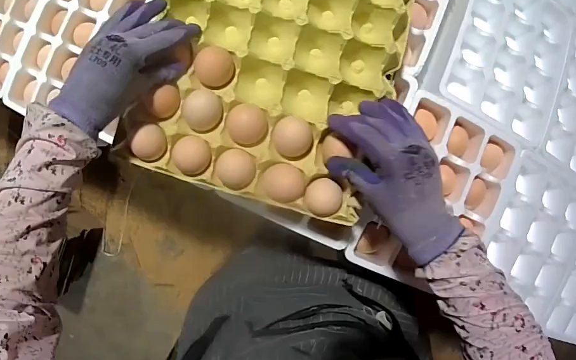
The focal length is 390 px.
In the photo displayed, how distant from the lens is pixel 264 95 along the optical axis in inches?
16.19

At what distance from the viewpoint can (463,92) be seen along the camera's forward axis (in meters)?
0.531

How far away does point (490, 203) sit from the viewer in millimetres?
502

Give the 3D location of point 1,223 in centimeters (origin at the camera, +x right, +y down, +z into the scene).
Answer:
(-24.0, 4.0, 26.2)

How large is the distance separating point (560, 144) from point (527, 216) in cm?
12.4

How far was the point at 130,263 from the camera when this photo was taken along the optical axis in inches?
54.46

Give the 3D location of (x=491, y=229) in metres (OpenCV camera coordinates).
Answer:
(0.289, 0.073, 0.497)

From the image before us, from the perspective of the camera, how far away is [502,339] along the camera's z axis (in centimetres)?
30.5

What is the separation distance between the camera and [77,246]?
4.067 ft

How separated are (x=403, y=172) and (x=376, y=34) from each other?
7.50 inches

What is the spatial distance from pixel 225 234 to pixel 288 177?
952 mm

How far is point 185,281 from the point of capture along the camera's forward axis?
1368 mm

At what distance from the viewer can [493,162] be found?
1.735 feet

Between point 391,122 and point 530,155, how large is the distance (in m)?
0.289

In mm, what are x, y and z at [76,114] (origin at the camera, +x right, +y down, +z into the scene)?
(-184, -56, 301)

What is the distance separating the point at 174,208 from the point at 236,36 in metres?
1.003

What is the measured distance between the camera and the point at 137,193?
4.432ft
